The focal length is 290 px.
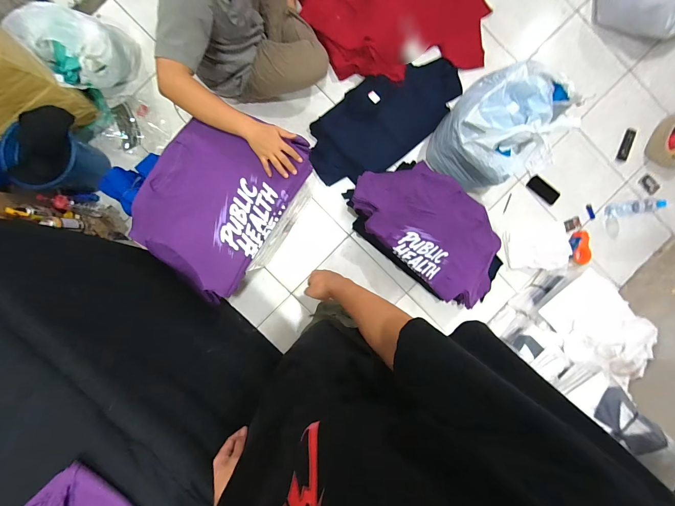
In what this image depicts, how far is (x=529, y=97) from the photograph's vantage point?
0.98 m

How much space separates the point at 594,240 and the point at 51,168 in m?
2.47

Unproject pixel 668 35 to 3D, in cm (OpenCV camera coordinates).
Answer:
(134.2, -88.5, 116.8)

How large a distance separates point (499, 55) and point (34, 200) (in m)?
2.12

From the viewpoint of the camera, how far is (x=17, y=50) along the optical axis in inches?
40.41

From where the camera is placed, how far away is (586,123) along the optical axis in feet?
4.58

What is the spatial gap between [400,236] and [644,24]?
1330mm

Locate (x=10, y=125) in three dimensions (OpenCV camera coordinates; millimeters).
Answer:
(-1201, -468, 1056)

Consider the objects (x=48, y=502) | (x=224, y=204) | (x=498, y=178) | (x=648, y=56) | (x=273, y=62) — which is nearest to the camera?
(x=48, y=502)

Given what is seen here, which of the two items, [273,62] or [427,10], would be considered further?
[427,10]

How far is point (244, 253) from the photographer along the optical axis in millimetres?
904

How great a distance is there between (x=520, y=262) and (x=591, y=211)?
15.73 inches

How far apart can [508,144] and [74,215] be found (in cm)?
180.4

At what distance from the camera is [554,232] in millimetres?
1343

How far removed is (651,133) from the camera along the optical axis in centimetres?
127.0

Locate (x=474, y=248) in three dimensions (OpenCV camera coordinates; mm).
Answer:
(541, -17, 1137)

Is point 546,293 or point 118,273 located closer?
point 118,273

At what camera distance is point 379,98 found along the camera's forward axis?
1257 mm

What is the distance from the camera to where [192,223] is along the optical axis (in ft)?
2.92

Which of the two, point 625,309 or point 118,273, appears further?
point 625,309

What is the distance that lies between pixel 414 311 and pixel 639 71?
4.932 ft

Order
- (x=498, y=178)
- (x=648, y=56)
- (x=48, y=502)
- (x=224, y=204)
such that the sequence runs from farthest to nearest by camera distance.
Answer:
(x=648, y=56), (x=498, y=178), (x=224, y=204), (x=48, y=502)

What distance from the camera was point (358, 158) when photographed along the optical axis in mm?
1299
